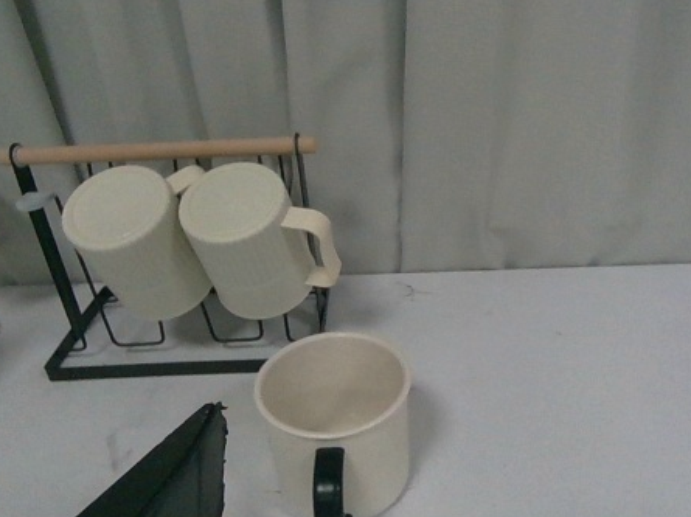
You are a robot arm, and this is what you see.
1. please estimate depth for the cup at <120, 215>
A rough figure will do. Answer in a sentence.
The estimated depth of the cup at <120, 215> from the camera is 41 centimeters.
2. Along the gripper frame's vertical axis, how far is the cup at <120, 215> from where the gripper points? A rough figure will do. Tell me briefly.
The gripper should go 11 centimeters down.
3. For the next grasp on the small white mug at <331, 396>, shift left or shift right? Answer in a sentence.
To reach the small white mug at <331, 396>, the hand has to go left.
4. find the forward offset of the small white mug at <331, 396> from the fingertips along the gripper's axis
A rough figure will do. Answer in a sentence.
To be level with the small white mug at <331, 396>, the gripper must still advance 26 centimeters.
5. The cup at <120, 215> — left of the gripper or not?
Yes.
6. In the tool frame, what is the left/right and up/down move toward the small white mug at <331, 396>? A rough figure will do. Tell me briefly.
Move 6 centimeters left and 23 centimeters down.
